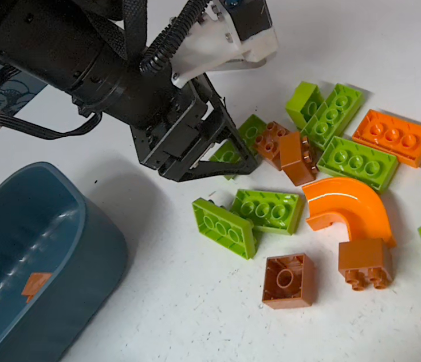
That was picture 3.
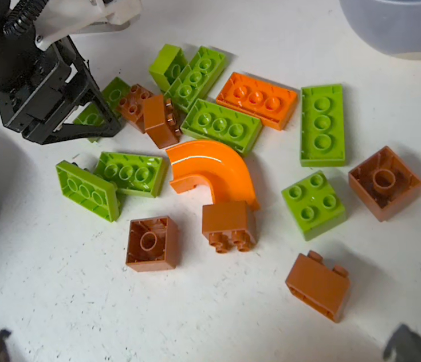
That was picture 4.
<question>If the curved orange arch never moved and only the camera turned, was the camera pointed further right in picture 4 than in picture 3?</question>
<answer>yes</answer>
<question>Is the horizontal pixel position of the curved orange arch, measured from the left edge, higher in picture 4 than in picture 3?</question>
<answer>no</answer>
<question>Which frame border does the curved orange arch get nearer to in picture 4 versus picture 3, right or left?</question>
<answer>left</answer>
